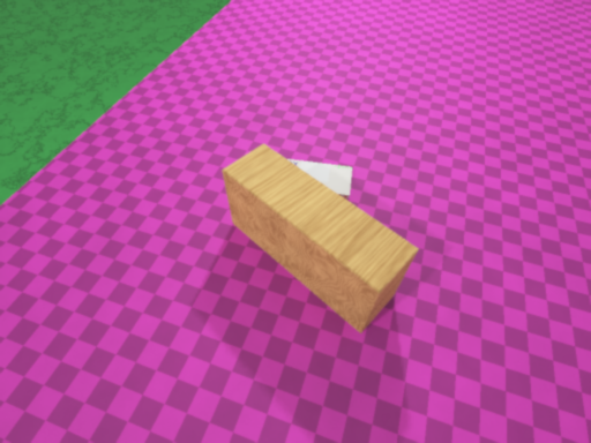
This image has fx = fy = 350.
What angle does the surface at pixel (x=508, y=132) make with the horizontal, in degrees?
0°
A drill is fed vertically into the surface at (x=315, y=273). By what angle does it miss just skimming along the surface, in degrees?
0°
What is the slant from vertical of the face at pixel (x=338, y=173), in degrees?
90°
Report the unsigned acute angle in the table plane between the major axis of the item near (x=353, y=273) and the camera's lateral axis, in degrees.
44°
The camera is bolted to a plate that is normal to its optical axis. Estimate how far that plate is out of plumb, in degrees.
52°
